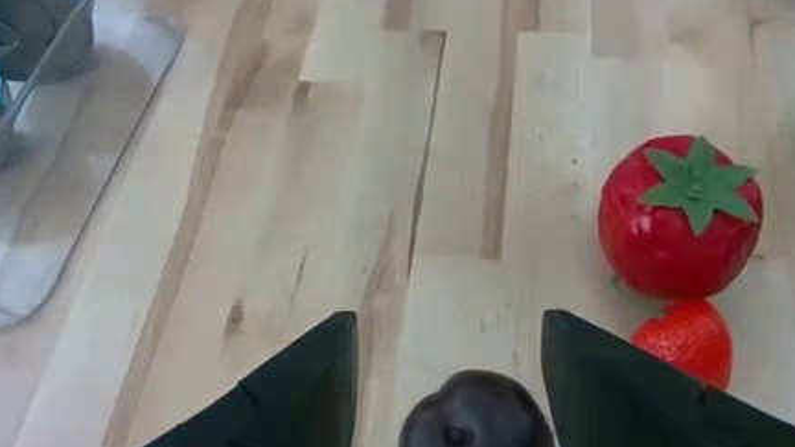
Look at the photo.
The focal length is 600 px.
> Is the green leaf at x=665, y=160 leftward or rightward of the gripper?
Right
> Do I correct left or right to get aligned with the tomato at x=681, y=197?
Right
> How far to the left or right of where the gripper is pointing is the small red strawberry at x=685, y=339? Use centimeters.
Right 10.2 cm
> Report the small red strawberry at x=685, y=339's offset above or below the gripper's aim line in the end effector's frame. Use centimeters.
Down 6.6 cm
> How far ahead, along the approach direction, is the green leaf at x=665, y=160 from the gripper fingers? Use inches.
5.5 in
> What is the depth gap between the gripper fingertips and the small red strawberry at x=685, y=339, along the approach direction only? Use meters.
0.109 m
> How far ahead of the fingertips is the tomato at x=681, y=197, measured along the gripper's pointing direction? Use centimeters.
12.5 cm
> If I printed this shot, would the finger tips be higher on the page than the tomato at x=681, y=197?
No
